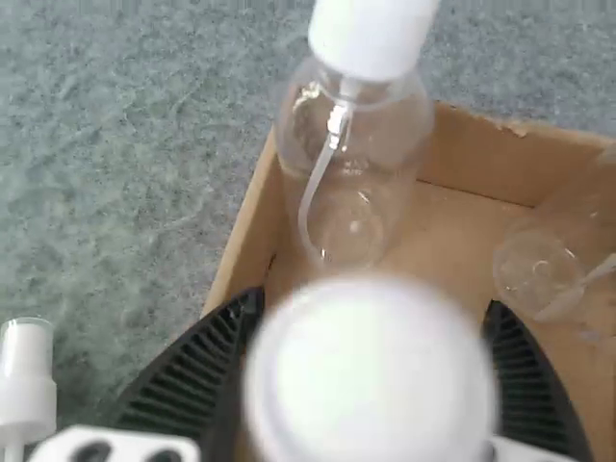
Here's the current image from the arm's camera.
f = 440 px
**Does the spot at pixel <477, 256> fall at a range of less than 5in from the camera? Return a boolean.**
false

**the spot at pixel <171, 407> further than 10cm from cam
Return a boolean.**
false

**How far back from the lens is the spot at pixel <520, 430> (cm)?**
8.1cm

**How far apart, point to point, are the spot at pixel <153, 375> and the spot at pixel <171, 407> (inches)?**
0.3in

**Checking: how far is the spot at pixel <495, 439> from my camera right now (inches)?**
3.0in

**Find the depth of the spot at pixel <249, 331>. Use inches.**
4.4in

